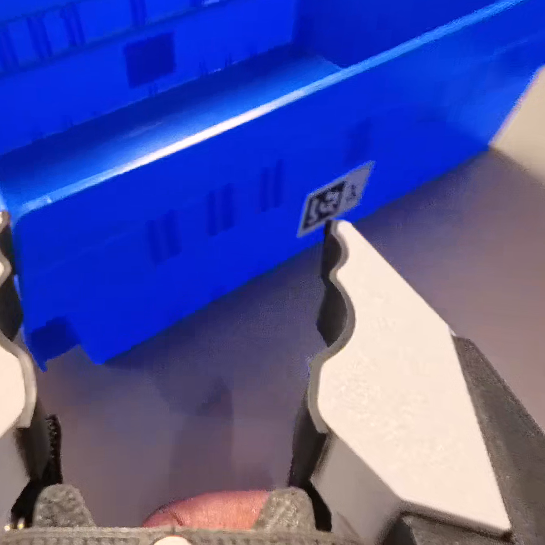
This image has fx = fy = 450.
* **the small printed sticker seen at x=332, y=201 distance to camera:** 21.6 centimeters.
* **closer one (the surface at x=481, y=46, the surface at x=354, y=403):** The surface at x=354, y=403.
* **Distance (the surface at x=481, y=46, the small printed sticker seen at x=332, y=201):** 8.3 centimeters.
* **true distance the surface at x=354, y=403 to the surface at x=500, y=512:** 2.2 centimeters.
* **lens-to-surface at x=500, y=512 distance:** 7.0 centimeters.
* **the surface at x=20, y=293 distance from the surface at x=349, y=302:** 9.9 centimeters.
